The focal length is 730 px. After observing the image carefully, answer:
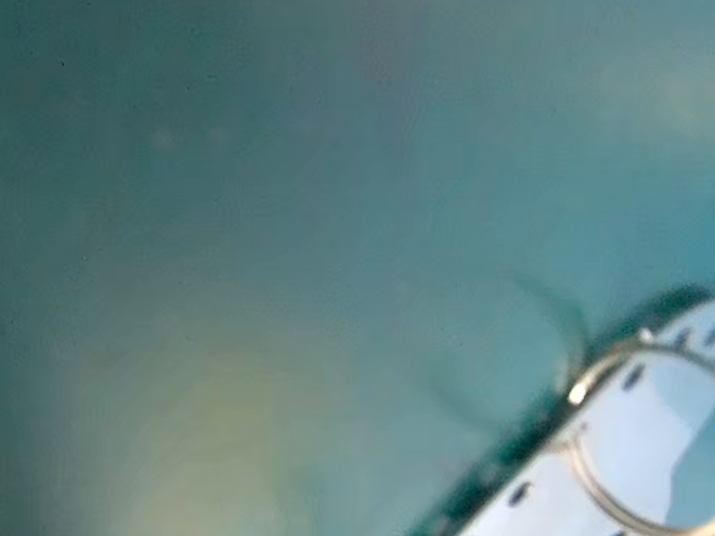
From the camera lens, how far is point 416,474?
0.093 m

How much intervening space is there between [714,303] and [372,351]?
0.211 feet

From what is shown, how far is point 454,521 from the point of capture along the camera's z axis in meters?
0.105

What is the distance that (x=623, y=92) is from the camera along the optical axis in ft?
0.287

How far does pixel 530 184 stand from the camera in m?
0.083

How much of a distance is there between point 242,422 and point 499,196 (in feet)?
0.104

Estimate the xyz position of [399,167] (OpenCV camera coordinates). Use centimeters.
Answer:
(0.3, -0.7, 6.9)

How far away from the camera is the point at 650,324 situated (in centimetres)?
11.6

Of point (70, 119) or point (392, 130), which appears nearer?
point (70, 119)

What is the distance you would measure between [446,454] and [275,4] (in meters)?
0.058

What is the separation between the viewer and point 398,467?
0.294 feet

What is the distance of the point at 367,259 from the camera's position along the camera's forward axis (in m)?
0.071

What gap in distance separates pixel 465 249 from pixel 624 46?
0.81 inches

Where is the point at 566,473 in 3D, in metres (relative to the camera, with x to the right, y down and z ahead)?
(0.028, 0.028, 0.115)

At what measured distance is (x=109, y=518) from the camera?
0.060 metres

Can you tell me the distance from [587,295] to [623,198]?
0.011m

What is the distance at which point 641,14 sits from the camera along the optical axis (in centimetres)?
8.4

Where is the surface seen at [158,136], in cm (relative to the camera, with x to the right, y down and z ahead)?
(-1.3, -0.8, 5.1)

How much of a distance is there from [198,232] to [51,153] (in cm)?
1.4
